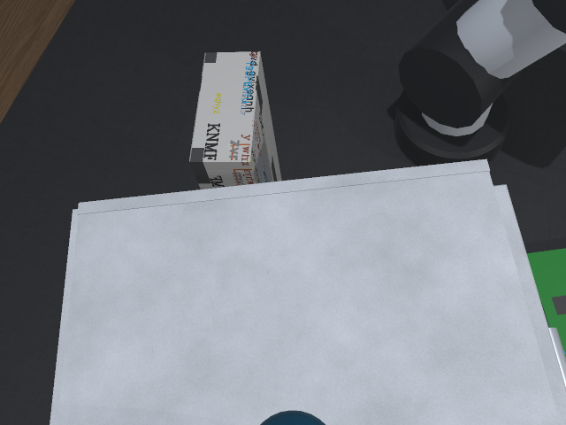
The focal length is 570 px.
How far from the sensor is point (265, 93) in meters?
0.423

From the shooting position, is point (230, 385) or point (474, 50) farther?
point (474, 50)

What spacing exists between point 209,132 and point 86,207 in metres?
0.089

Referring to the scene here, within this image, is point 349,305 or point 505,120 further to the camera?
point 505,120

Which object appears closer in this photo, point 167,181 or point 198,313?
point 198,313

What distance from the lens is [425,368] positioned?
292mm

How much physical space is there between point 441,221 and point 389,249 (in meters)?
0.035

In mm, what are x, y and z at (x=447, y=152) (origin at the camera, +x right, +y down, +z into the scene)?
(148, -54, 515)

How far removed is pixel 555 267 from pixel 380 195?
0.217 metres

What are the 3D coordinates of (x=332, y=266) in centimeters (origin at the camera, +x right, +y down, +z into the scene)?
(2.8, 3.1, 32.1)

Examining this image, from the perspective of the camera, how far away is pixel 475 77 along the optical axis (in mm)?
425

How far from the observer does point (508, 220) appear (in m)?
0.336

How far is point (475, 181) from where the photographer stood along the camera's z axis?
0.338m

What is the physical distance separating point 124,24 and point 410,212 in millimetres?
479

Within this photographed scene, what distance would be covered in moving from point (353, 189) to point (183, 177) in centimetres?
26.6

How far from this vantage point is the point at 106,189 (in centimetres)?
56.8

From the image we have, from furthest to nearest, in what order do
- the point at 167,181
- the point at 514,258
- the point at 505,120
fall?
the point at 167,181 → the point at 505,120 → the point at 514,258

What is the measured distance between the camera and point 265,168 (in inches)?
16.77

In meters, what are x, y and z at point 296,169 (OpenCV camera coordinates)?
(0.013, -0.042, 0.560)

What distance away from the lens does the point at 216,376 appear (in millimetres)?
299

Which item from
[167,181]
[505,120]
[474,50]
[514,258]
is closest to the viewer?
[514,258]

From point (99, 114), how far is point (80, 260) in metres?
0.315

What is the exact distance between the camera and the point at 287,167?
1.844ft
